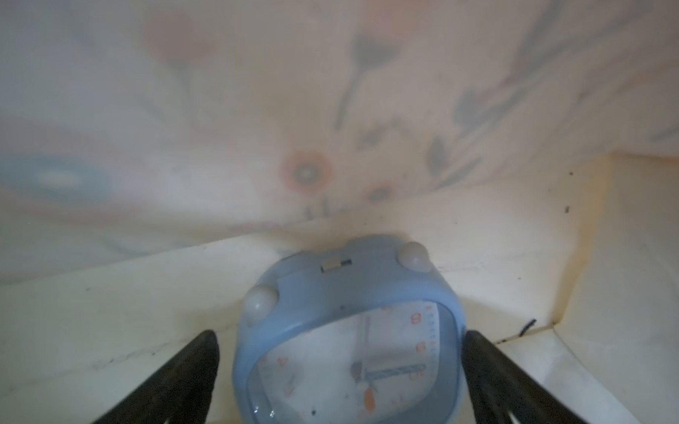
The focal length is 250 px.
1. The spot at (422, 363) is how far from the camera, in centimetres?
12.1cm
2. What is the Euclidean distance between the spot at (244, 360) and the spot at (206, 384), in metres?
0.017m
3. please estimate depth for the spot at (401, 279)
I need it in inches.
3.7in
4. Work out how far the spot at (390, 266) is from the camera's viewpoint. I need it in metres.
0.099m
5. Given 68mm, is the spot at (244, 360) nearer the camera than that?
nope
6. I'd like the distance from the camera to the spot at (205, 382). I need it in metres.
0.090m
